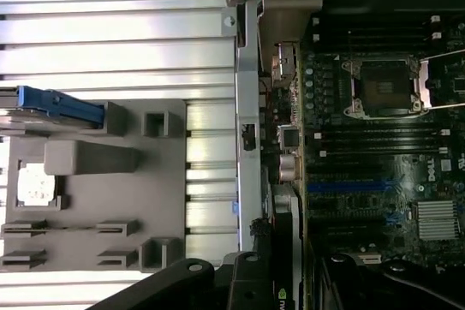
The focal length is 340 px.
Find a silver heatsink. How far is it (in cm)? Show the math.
Pixel: (437, 215)
Edge pixels: (436, 202), (438, 240)
Apparent span = √((438 − 436)² + (240 − 202)²) = 38 px
Real span ≈ 4.4 cm
Distance from the camera = focal length × real span / apparent span = 340 × 4.4 / 38 = 39.4 cm
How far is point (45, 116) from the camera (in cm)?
29.5
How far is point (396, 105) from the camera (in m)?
0.401
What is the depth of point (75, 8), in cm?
43.5
